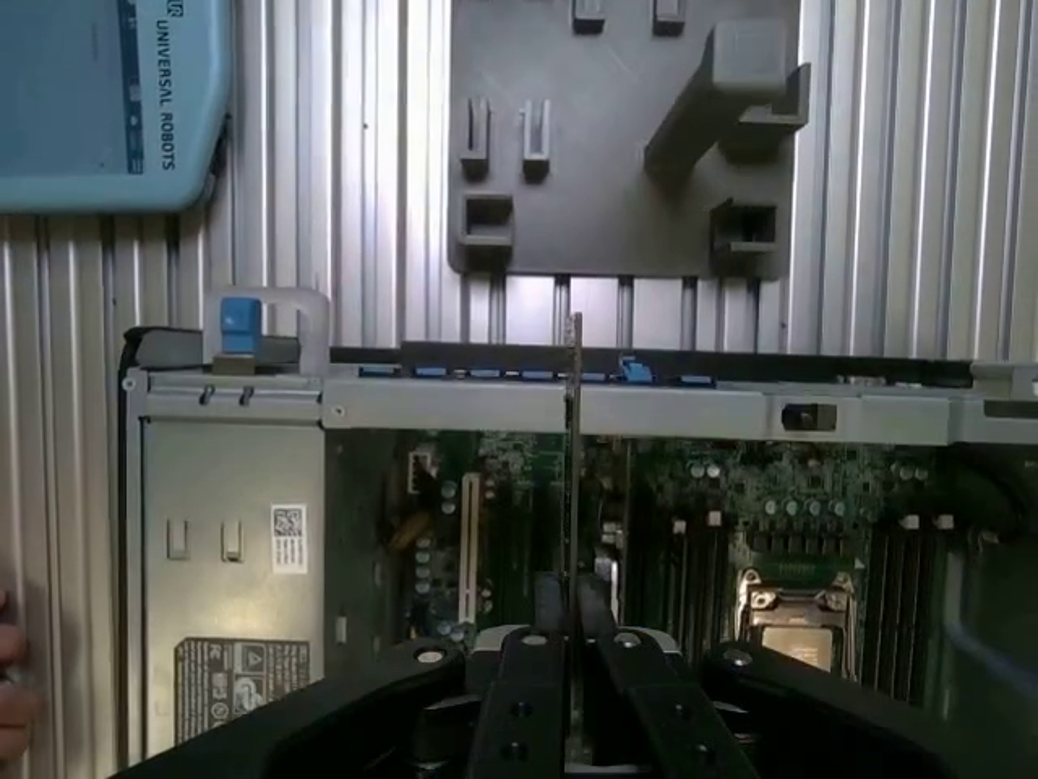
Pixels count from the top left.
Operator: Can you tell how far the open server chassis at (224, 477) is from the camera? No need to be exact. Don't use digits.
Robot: Twenty-three centimetres
